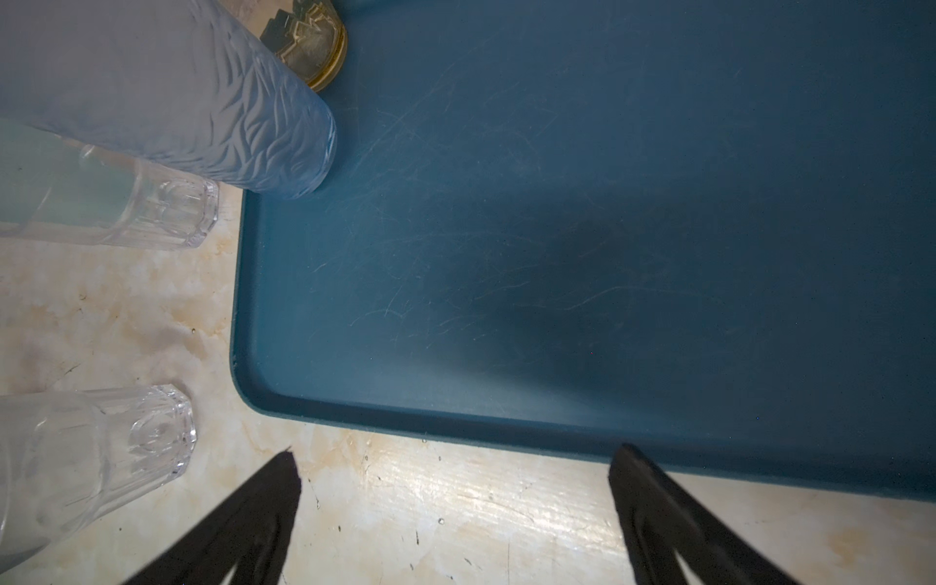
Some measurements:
### From the middle of the image, which direction, right or left, should a sideways sweep go so that it reaches the border having never met the frosted tumbler at (92, 447)?
right

### If only the right half of the picture were kept, would the frosted tumbler at (92, 447) be cropped out?
yes

### To drag the dark teal tray at (609, 240) toward the middle of the image, which side of it do you hold, right or left?
left

